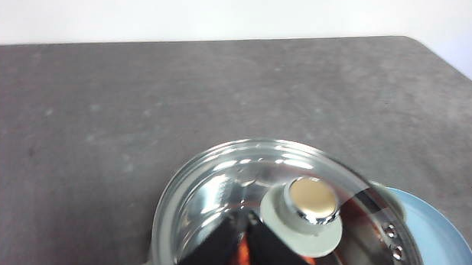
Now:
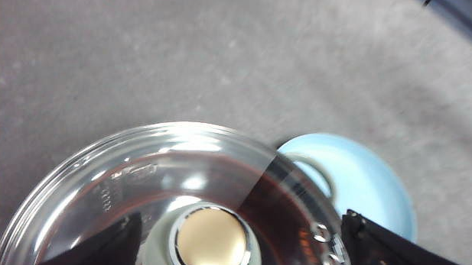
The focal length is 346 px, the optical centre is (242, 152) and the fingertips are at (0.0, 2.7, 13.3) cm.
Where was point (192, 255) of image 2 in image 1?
[298, 202]
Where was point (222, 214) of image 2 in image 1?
[320, 184]
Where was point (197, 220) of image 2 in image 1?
[303, 183]
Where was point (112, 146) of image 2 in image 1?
[236, 148]
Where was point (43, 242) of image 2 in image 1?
[185, 205]
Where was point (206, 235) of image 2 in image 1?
[308, 193]
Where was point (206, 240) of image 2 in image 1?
[307, 197]
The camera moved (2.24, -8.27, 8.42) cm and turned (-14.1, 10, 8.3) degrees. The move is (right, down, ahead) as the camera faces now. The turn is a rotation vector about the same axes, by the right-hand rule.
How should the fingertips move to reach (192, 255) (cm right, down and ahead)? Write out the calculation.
Match in image 1: (298, 202)
Lens distortion: small
Corrected for the turn = (298, 202) rotated by (14.1, -10, -8.3) degrees = (237, 112)
Shift in y = 112 - 255 = -143 px
Pixels from centre = 112 - 152 = -40 px
Depth = (focal length · move down - pixels from centre · move ahead) / shift = (346 · (-8.27) - (-40) · 8.42) / (-143) = (-2861.42 - (-336.8)) / (-143) = -2524.62 / (-143) = 17.7 cm
Right of the camera = (x - centre x) · depth / focal length = (192 - 242) · 17.7 / 346 = -2.6 cm
Down from the camera = (y - centre y) · depth / focal length = (255 - 152) · 17.7 / 346 = 5.3 cm
Offset = (right, down, depth) - fingertips = (-2.6, 5.3, 17.7) - (0.0, 2.7, 13.3) = (-2.6, 2.6, 4.4) cm
Between the fingers? no
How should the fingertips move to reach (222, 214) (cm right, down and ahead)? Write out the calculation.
Match in image 1: (320, 184)
Lens distortion: small
Corrected for the turn = (320, 184) rotated by (14.1, -10, -8.3) degrees = (256, 92)
Shift in y = 92 - 214 = -122 px
Pixels from centre = 92 - 152 = -60 px
Depth = (focal length · move down - pixels from centre · move ahead) / shift = (346 · (-8.27) - (-60) · 8.42) / (-122) = (-2861.42 - (-505.2)) / (-122) = -2356.22 / (-122) = 19.3 cm
Right of the camera = (x - centre x) · depth / focal length = (222 - 242) · 19.3 / 346 = -1.1 cm
Down from the camera = (y - centre y) · depth / focal length = (214 - 152) · 19.3 / 346 = 3.5 cm
Offset = (right, down, depth) - fingertips = (-1.1, 3.5, 19.3) - (0.0, 2.7, 13.3) = (-1.1, 0.8, 6.0) cm
Between the fingers? no
